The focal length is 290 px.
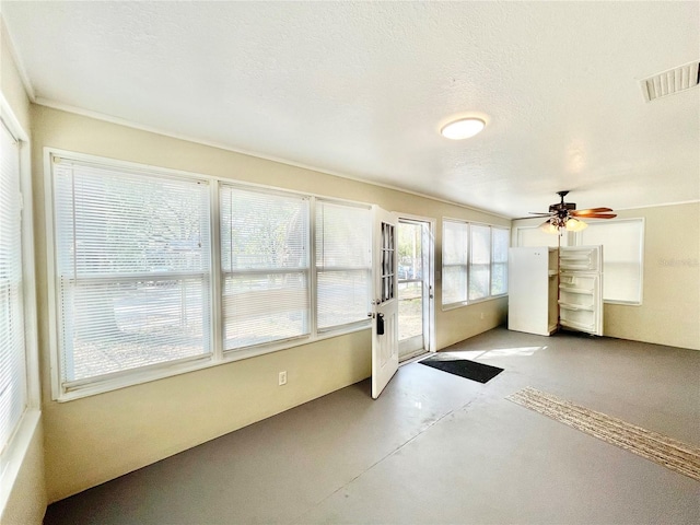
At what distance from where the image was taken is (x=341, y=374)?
314cm

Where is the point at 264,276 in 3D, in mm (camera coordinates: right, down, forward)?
(-758, 121, 2533)

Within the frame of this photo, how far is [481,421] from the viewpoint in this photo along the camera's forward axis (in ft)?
8.30

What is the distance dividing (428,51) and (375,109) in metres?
0.52

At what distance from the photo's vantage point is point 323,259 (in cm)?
294

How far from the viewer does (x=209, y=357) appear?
2256 mm

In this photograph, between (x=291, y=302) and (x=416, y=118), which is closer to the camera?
(x=416, y=118)

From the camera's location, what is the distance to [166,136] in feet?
6.66

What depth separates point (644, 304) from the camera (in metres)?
4.82

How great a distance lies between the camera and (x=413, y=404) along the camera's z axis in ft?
9.34

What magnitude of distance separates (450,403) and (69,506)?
9.50 ft

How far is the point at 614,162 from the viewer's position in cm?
261

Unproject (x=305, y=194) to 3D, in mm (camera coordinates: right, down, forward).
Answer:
(-428, -661, 2771)

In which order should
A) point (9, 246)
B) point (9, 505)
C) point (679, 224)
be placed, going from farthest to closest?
point (679, 224), point (9, 246), point (9, 505)

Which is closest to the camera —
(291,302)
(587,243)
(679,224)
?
(291,302)

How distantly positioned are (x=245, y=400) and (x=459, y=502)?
5.65ft

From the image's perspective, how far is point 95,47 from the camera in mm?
1204

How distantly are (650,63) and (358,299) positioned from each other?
8.86 feet

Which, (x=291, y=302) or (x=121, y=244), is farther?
(x=291, y=302)

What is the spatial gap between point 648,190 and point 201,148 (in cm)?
525

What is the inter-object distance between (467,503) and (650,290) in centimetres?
537

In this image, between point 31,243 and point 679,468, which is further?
point 679,468

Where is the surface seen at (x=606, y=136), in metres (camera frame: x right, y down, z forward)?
(1.81, -0.89, 2.03)
